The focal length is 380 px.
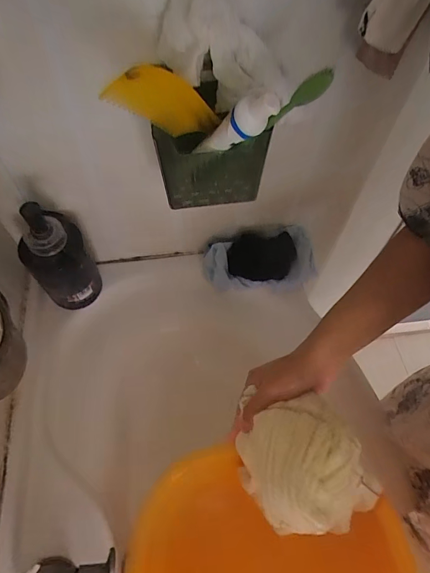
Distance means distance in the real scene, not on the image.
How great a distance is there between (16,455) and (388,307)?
0.48m

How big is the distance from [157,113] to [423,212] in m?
0.28

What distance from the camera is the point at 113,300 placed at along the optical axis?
59.0cm

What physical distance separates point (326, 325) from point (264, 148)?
18.9 cm

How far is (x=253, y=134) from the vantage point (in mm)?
322

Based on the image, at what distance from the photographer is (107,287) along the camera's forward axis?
1.938ft

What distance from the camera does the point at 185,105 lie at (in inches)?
13.30

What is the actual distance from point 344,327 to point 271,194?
0.22 meters

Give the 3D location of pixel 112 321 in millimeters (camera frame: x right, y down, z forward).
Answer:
(-160, 54, 589)

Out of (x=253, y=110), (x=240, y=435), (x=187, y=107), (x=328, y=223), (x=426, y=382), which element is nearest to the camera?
(x=253, y=110)

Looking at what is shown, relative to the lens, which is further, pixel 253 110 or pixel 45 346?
pixel 45 346

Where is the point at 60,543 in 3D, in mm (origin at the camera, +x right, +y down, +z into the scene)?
(-174, 289, 427)

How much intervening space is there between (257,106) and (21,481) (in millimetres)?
507

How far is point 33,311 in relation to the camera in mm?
537

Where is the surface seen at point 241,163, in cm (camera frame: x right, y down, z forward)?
(2.6, -12.0, 37.0)

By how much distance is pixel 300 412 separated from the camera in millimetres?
356

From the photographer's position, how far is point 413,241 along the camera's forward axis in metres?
0.40

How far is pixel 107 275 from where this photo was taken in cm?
60.4

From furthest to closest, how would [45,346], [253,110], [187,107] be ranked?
[45,346], [187,107], [253,110]

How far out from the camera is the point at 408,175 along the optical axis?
36.4 cm

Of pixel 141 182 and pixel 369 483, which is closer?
pixel 369 483

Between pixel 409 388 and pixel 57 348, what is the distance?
475 millimetres

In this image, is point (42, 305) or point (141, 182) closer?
point (141, 182)
